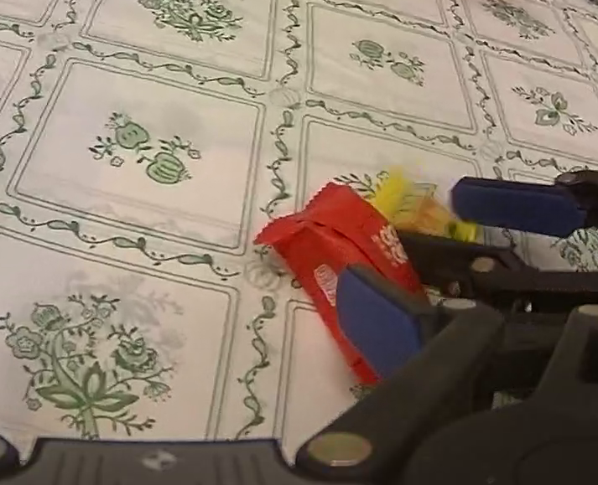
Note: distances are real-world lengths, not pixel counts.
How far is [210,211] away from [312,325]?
0.174 ft

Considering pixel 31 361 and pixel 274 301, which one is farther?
pixel 274 301

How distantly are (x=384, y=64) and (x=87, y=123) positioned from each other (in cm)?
14.4

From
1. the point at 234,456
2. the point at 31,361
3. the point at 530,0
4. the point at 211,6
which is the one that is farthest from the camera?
the point at 530,0

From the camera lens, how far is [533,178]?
27.5 centimetres

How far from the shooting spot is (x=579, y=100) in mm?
325

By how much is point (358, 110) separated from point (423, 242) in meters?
0.088

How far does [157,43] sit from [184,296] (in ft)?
0.396

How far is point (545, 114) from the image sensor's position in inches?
12.07

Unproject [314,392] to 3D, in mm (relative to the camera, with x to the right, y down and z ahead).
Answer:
(6, 46, 188)

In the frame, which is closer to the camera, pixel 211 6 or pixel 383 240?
pixel 383 240

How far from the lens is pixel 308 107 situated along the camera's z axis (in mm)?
258

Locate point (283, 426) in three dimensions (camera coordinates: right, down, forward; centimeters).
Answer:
(-0.3, 5.4, 17.9)

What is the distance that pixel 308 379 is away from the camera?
19.0 centimetres

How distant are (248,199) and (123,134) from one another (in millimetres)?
52

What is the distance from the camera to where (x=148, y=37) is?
0.830 ft

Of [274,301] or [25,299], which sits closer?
[25,299]

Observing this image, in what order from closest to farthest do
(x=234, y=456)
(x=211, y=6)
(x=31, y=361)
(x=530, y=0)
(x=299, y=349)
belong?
(x=234, y=456), (x=31, y=361), (x=299, y=349), (x=211, y=6), (x=530, y=0)

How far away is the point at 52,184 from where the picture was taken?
7.88 inches

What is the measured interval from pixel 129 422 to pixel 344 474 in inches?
4.52

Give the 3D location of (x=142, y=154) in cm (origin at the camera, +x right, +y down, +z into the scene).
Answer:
(-5.6, -3.1, 21.9)

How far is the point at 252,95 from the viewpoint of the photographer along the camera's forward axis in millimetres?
252

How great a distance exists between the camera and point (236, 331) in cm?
19.2
